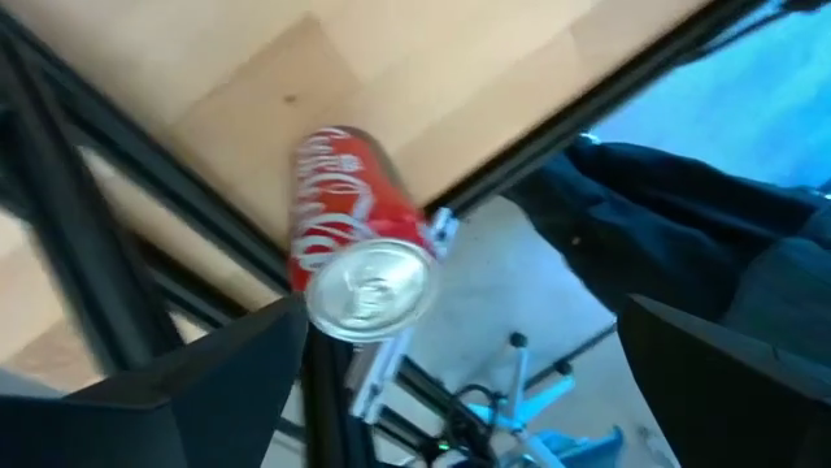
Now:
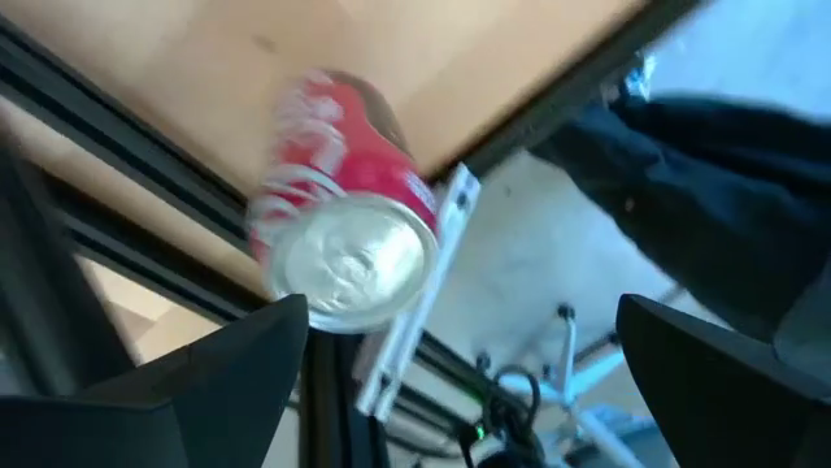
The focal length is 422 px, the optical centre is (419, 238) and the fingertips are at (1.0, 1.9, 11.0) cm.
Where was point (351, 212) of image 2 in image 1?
[374, 248]
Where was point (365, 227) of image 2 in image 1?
[385, 261]
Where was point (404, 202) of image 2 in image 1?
[415, 241]
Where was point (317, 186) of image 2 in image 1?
[348, 226]
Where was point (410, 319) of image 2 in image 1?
[398, 336]
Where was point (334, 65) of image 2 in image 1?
[346, 121]
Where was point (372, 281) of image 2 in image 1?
[387, 302]
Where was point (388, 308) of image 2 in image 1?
[397, 322]
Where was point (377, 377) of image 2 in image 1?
[368, 387]
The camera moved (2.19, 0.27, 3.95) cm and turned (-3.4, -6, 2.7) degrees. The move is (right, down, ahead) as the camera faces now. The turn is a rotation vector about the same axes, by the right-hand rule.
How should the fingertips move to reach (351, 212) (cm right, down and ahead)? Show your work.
In image 1: (374, 248)
Lens distortion: small
Corrected for the turn = (374, 248) rotated by (3.4, 6, -2.7) degrees = (418, 224)
Shift in x = 418 − 351 = 67 px
Pixels from centre = 418 − 419 = -1 px
Depth = (focal length × move right − pixels from centre × move ahead) ÷ shift = (422 × 2.19 − (-1) × 3.95) ÷ 67 = (924.18 − (-3.95)) ÷ 67 = 928.13 ÷ 67 = 13.9 cm
Right of the camera = (x − centre x) × depth ÷ focal length = (351 − 419) × 13.9 ÷ 422 = -2.2 cm
Down from the camera = (y − centre y) × depth ÷ focal length = (212 − 238) × 13.9 ÷ 422 = -0.9 cm
From the fingertips = (right, down, depth) − fingertips = (-2.2, -0.9, 13.9) − (1.0, 1.9, 11.0) = (-3.2, -2.8, 2.9) cm
Between the fingers? no
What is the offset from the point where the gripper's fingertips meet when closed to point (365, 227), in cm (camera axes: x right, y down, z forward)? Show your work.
In image 1: (385, 261)
Lens distortion: small
Corrected for the turn = (385, 261) rotated by (3.4, 6, -2.7) degrees = (430, 236)
Shift in x = 430 − 365 = 65 px
Pixels from centre = 430 − 419 = 11 px
Depth = (focal length × move right − pixels from centre × move ahead) ÷ shift = (422 × 2.19 − 11 × 3.95) ÷ 65 = (924.18 − 43.45) ÷ 65 = 880.73 ÷ 65 = 13.5 cm
Right of the camera = (x − centre x) × depth ÷ focal length = (365 − 419) × 13.5 ÷ 422 = -1.7 cm
Down from the camera = (y − centre y) × depth ÷ focal length = (227 − 238) × 13.5 ÷ 422 = -0.4 cm
From the fingertips = (right, down, depth) − fingertips = (-1.7, -0.4, 13.5) − (1.0, 1.9, 11.0) = (-2.7, -2.3, 2.5) cm
Between the fingers? no
